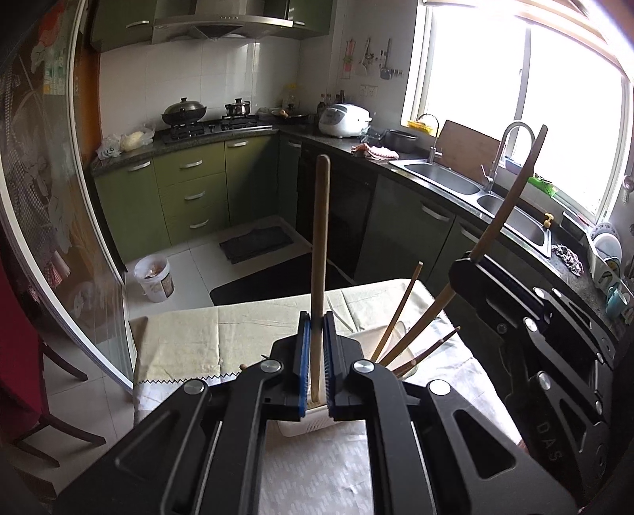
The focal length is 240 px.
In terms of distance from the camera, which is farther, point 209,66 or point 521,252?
point 209,66

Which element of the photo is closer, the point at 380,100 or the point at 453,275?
the point at 453,275

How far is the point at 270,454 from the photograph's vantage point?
9.68 inches

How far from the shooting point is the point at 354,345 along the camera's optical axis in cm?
9.8

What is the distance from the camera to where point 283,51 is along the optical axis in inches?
61.54

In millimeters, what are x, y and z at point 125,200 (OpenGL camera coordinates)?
(-1160, 366, -1132)

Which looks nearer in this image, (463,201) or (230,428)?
(230,428)

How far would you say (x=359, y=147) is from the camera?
1041 mm

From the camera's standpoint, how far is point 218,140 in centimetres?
131.4

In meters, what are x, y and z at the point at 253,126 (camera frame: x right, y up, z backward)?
(-0.433, 0.936, -1.495)

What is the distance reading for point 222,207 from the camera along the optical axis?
1628 millimetres

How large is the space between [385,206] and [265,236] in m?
1.039

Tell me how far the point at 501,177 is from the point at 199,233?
198.3cm

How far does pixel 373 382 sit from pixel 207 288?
59.16 inches

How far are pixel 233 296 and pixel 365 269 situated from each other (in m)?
0.783

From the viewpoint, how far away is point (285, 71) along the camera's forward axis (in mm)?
1714

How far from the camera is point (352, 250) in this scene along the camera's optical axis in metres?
1.358

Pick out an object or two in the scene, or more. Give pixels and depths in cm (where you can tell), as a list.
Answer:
- cloth-covered bench (190, 341): 37.0 cm
- wooden-handled utensil (320, 254): 10.8 cm
- white perforated basket (305, 422)
